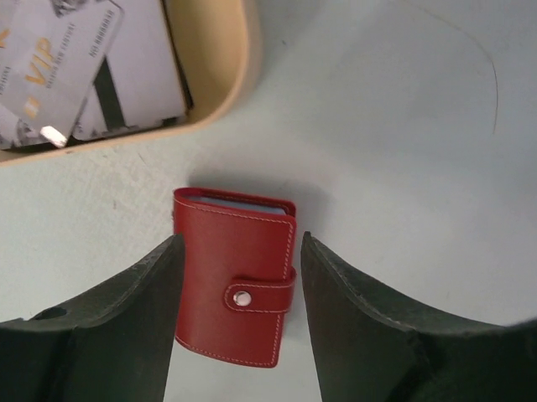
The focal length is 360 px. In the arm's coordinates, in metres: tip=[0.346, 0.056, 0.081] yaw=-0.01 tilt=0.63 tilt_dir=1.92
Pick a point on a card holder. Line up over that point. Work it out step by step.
Card holder: pixel (238, 238)
Where the gripper would land: (269, 197)
Offset right in the picture ≈ -0.014 m
Offset up in the picture ≈ -0.019 m
Picture right, in the arm's axes = (cos(yaw), sin(yaw)) = (cos(-0.01), sin(-0.01)) = (1.000, -0.010)
Picture up, in the arm's axes = (-sin(yaw), cos(yaw)) = (0.010, 1.000)
Move = offset right × picture right + offset up × picture up = -0.014 × (1.000, -0.010) + (-0.019) × (0.010, 1.000) = (-0.014, -0.019) m
Goal = tip + move = (0.346, 0.056) + (-0.014, -0.019) = (0.332, 0.037) m
Distance to move = √((-0.014)² + (-0.019)²) = 0.024 m
Lined up already (within 0.02 m)? 0.024 ≥ 0.02, so no
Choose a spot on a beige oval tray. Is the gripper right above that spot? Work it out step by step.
Beige oval tray: pixel (214, 24)
Where the gripper would land: (269, 197)
Offset right in the picture ≈ -0.031 m
Offset up in the picture ≈ 0.092 m
Picture right, in the arm's axes = (cos(yaw), sin(yaw)) = (cos(-0.01), sin(-0.01)) = (1.000, -0.010)
Picture up, in the arm's axes = (-sin(yaw), cos(yaw)) = (0.010, 1.000)
Move = offset right × picture right + offset up × picture up = -0.031 × (1.000, -0.010) + 0.092 × (0.010, 1.000) = (-0.030, 0.092) m
Goal = tip + move = (0.346, 0.056) + (-0.030, 0.092) = (0.316, 0.148) m
Distance to move = √((-0.030)² + 0.092²) = 0.097 m
Lined up (within 0.02 m)? 0.097 ≥ 0.02, so no
